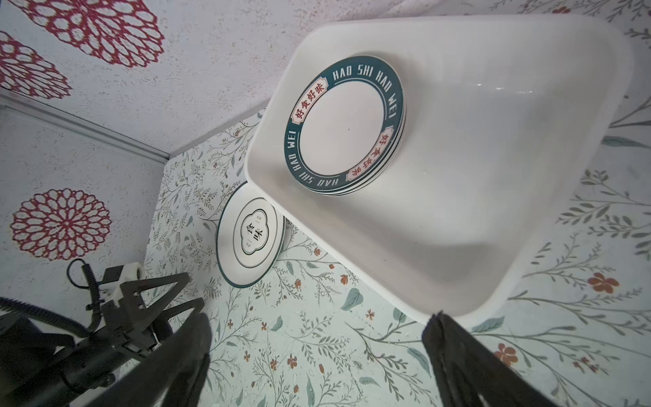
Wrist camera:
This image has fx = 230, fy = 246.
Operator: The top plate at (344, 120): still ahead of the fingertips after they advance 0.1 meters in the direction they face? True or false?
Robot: true
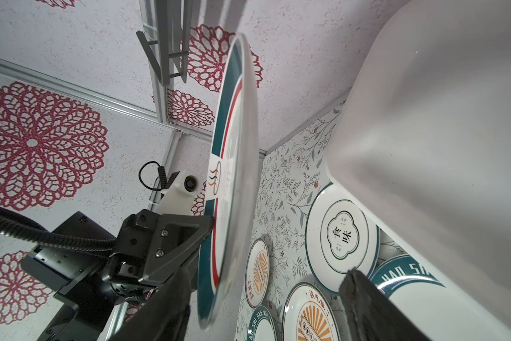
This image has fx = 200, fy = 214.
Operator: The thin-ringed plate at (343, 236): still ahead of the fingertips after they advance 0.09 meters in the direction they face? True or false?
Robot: true
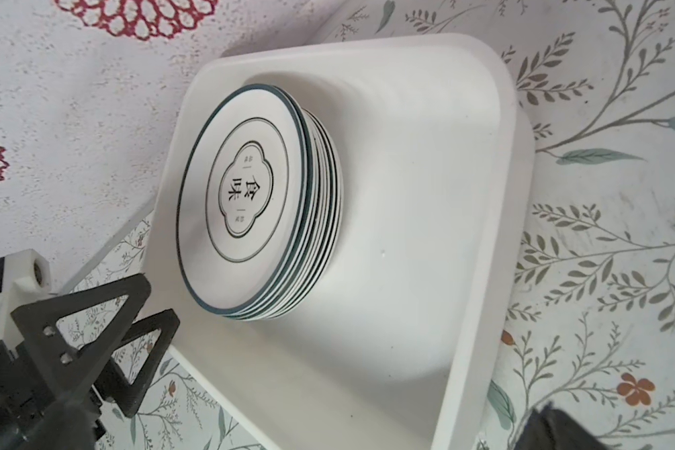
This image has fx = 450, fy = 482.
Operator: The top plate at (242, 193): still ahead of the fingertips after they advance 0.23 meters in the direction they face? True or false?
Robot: true
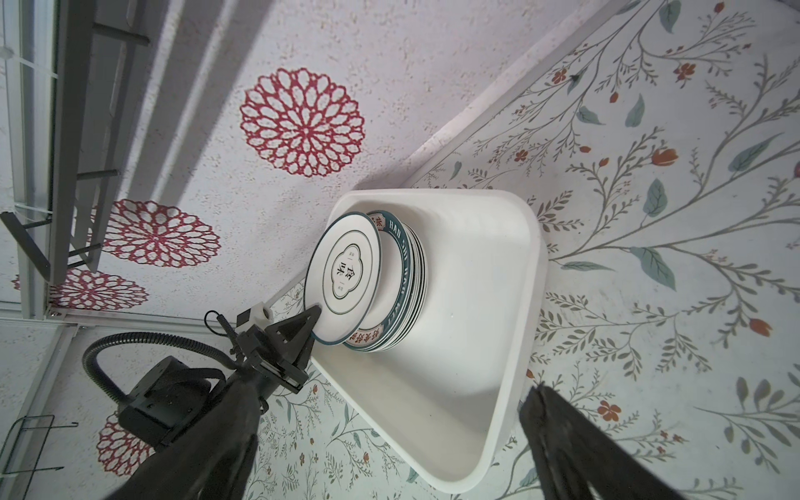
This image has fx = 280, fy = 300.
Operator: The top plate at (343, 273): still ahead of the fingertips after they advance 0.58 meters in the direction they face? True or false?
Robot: false
